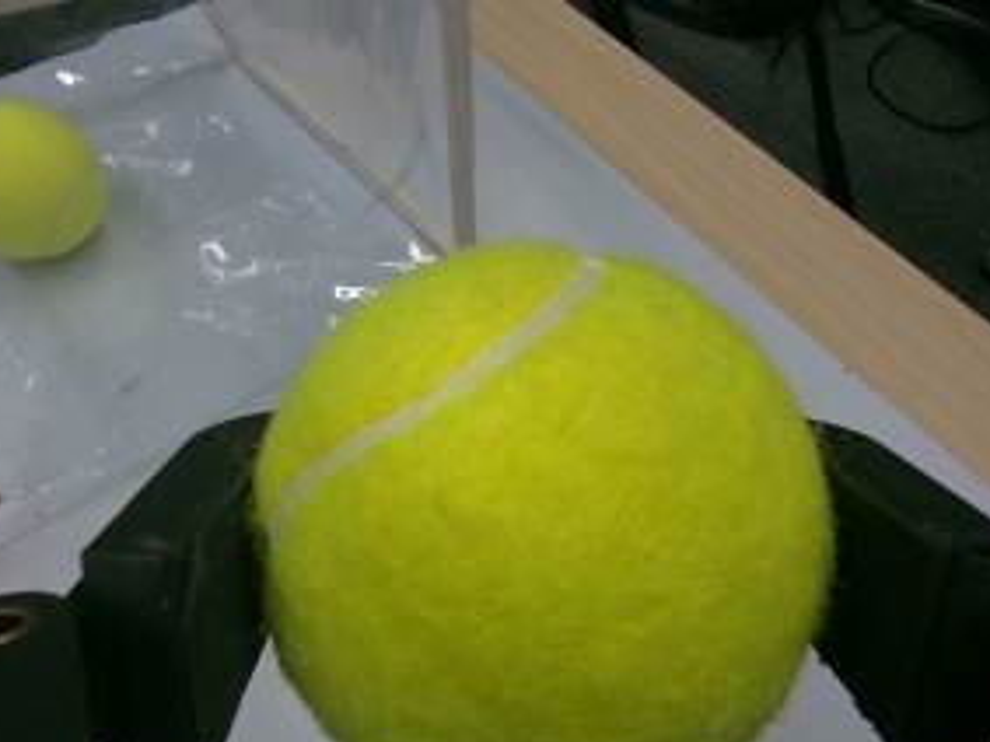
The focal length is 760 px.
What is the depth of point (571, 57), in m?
0.465
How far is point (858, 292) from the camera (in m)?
0.381
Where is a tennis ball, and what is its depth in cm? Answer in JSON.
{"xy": [540, 516], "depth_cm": 6.5}
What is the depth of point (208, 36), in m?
0.435
